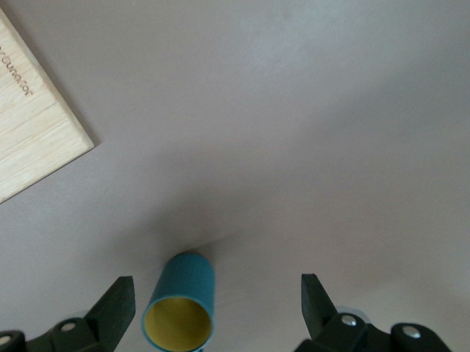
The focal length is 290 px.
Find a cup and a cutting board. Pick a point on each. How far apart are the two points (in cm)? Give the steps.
Cup: pixel (188, 333), depth ≈ 32.0 cm
Cutting board: pixel (42, 137), depth ≈ 33.2 cm
Gap across the image ≈ 28.4 cm
Depth gap = 33.2 − 32.0 = 1.2 cm
Distance = √(gap across the image² + depth gap²) = √(28.4² + 1.2²) = 28.4 cm
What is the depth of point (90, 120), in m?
0.347
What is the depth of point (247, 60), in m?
0.335
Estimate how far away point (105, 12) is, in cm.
31.9
